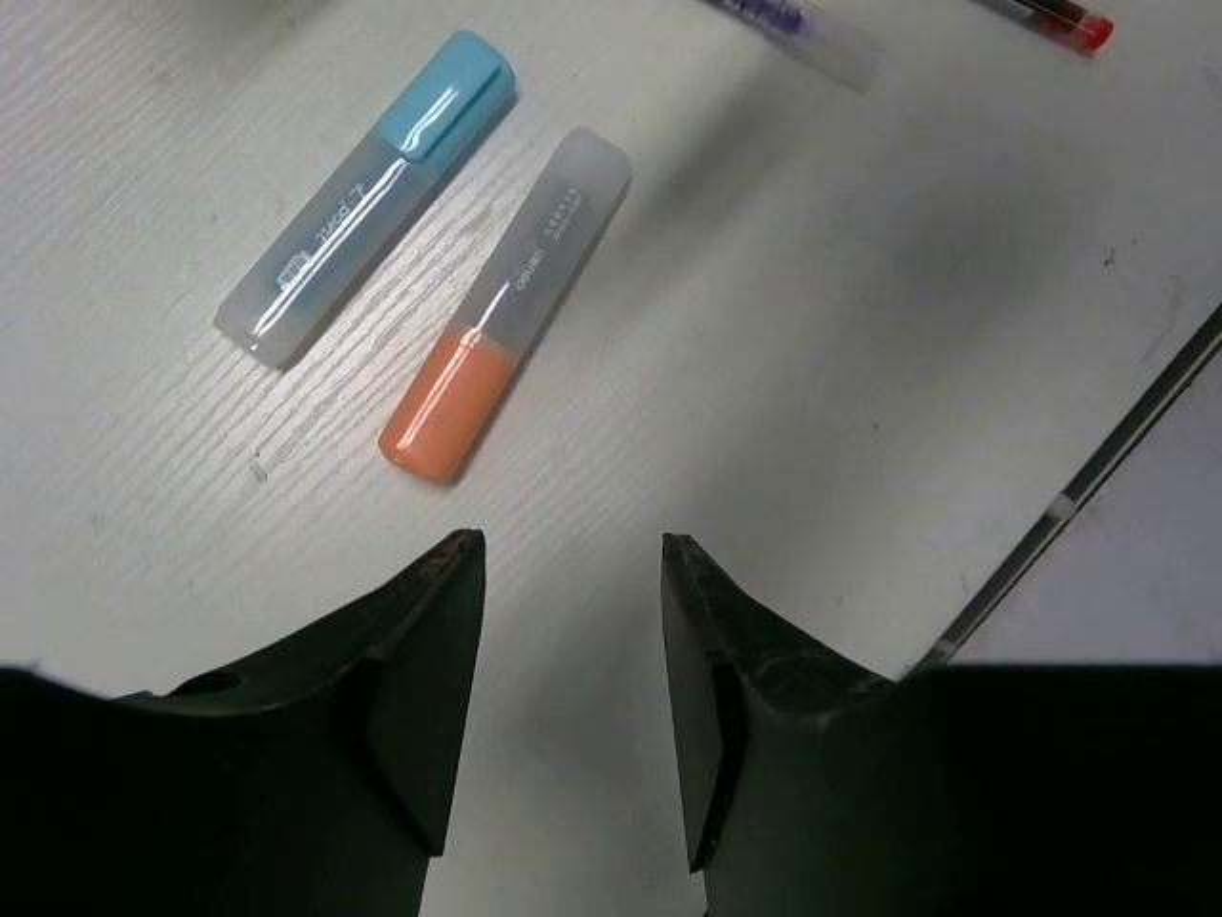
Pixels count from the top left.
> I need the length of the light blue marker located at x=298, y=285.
The maximum extent of the light blue marker located at x=298, y=285 is roughly 0.115 m.
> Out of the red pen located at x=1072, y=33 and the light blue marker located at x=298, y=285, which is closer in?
Out of the red pen located at x=1072, y=33 and the light blue marker located at x=298, y=285, closest to the camera is the light blue marker.
